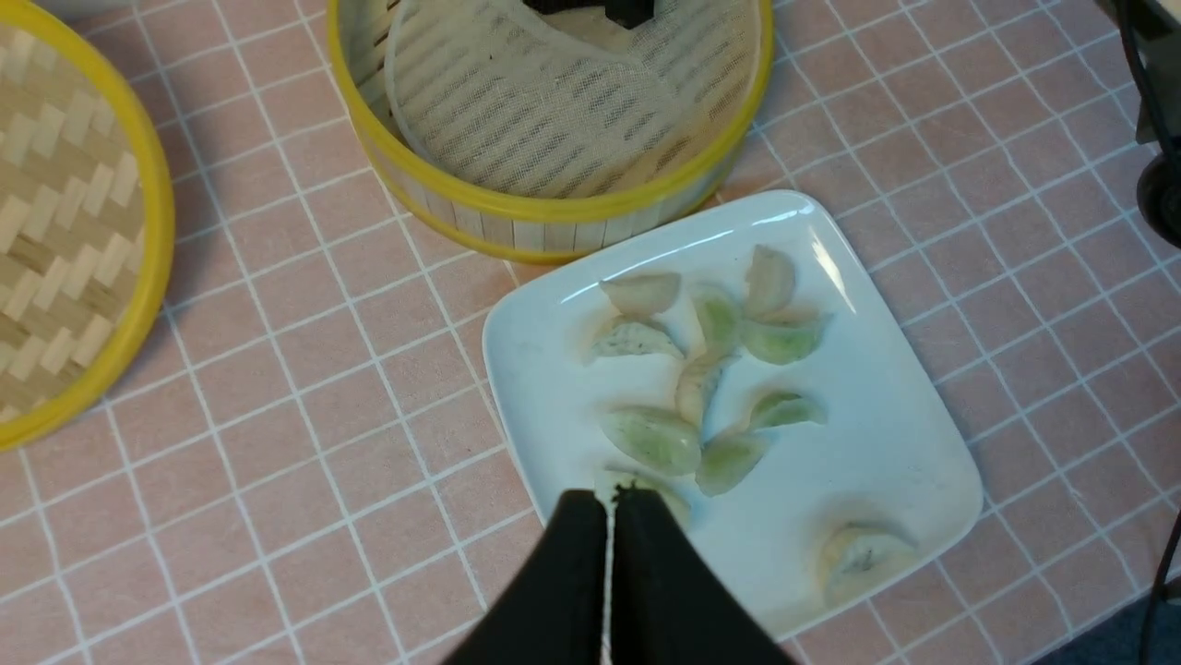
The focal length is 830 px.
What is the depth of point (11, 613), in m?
0.432
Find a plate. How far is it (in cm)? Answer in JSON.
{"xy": [875, 467], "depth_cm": 48.1}
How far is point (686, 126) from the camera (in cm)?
48.4
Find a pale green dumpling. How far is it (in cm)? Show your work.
Pixel: (653, 437)
Endpoints: (610, 411), (699, 461)
Size in the image = √((699 − 610)² + (461 − 411)²) = 102 px
Actual size ≈ 5.7 cm
Distance = focal length × actual size / size in the image = 830 × 5.7 / 102 = 46.4 cm
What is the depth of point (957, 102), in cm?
57.4
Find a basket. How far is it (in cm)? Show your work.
Pixel: (88, 220)
Endpoints: (87, 43), (87, 406)
Size in the image = 406 − 43 = 363 px
Actual size ≈ 19.5 cm
Distance = focal length × actual size / size in the image = 830 × 19.5 / 363 = 44.6 cm
